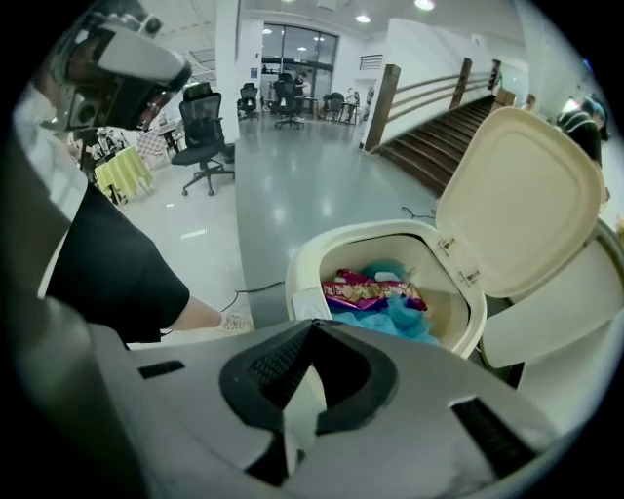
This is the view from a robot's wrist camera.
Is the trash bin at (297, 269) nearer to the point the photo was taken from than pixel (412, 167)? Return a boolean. true
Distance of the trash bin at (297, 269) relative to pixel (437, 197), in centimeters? 192.9 cm
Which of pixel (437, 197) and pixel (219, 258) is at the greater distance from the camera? pixel (437, 197)
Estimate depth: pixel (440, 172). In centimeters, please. 139.4 cm
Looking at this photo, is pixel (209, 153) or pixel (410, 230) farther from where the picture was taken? pixel (209, 153)
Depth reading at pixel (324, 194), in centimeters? 105.0 cm
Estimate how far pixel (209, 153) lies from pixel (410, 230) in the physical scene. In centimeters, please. 186.1 cm
